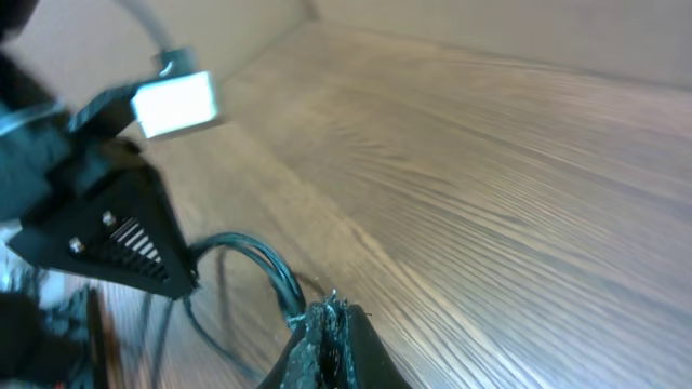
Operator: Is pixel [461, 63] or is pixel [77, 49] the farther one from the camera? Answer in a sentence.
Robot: Comparing how far pixel [461, 63] and pixel [77, 49] are from the camera, the farther is pixel [77, 49].
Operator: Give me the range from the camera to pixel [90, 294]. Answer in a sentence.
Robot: The camera sees pixel [90, 294] at a depth of 0.548 m.
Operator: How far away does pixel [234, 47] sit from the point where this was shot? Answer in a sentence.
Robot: The image puts pixel [234, 47] at a depth of 0.935 m.
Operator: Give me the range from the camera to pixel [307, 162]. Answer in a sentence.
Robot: Seen from the camera, pixel [307, 162] lies at a depth of 0.579 m.
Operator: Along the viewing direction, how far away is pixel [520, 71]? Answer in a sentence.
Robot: In camera coordinates, pixel [520, 71] has a depth of 0.527 m.
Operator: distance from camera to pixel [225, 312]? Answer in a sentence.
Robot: Along the camera's viewing axis, pixel [225, 312] is 0.446 m out.
